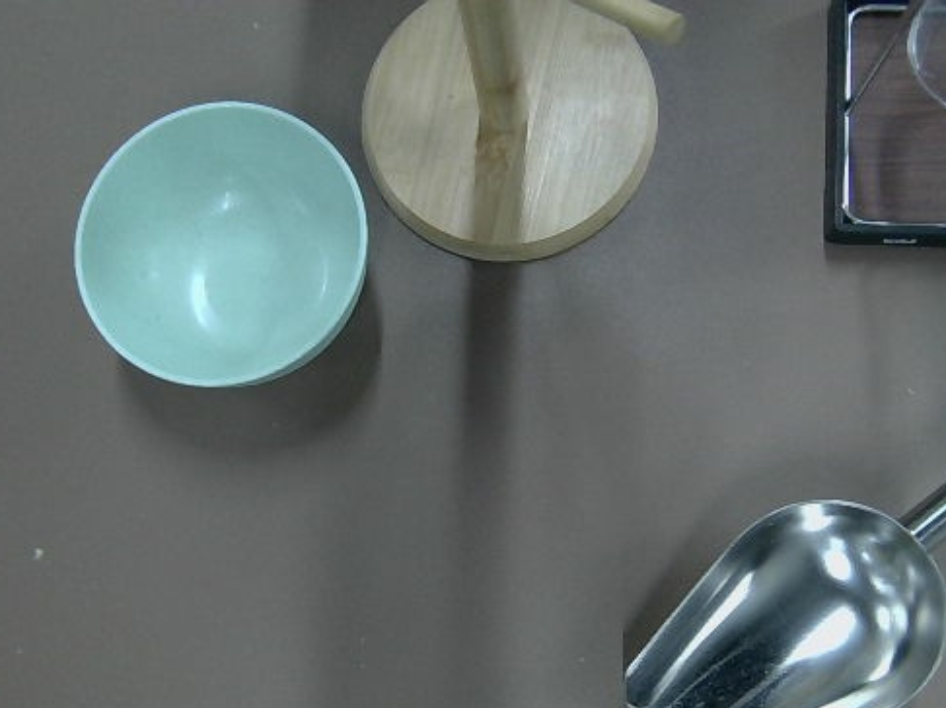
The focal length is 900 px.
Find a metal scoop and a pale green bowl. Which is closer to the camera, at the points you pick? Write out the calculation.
Metal scoop: pixel (810, 631), depth: about 40.3 cm
Pale green bowl: pixel (222, 224), depth: about 45.4 cm
Compare the depths: 40.3 < 45.4
Closer: metal scoop
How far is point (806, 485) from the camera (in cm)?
43.2
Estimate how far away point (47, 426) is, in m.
0.46
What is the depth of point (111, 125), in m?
0.48
